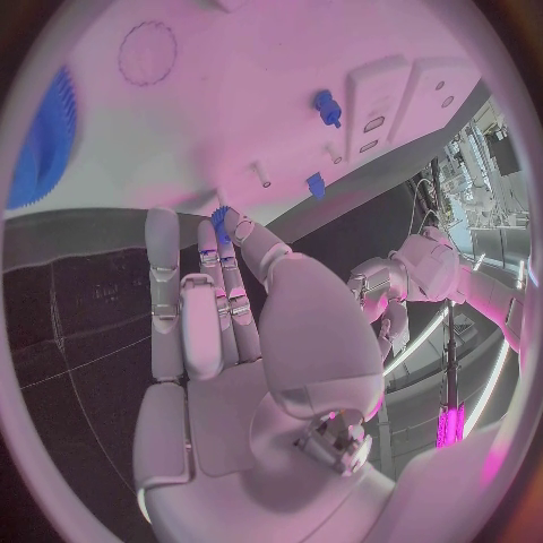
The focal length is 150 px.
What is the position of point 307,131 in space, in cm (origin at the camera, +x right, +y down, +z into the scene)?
(3.5, -9.5, 10.6)

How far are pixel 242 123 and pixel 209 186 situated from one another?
0.186ft

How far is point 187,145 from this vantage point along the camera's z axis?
0.245 feet

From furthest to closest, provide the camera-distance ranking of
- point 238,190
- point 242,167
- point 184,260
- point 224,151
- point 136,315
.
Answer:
point 184,260, point 136,315, point 238,190, point 242,167, point 224,151

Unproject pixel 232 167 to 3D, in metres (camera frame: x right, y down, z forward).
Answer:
(-0.028, -0.070, 0.115)

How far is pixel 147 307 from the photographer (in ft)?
1.621

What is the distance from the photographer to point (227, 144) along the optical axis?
9.0cm

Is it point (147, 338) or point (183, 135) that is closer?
point (183, 135)

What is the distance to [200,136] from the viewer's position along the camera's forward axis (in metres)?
0.074

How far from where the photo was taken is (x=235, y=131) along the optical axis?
0.083 metres

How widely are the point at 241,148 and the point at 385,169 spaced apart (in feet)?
1.067

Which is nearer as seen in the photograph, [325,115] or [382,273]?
[325,115]

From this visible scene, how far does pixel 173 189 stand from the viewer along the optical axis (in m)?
0.102

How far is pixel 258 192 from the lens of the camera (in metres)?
0.174

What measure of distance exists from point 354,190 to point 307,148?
26.6 cm

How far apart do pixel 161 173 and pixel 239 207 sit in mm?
112

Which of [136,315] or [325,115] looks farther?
[136,315]

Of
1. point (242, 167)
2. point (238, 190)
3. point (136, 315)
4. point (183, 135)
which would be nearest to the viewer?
point (183, 135)

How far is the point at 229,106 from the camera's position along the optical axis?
0.065 m

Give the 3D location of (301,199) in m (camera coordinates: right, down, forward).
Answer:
(0.062, -0.101, 0.252)

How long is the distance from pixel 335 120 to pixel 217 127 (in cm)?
7.8

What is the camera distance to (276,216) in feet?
0.928

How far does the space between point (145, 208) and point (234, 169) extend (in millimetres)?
82
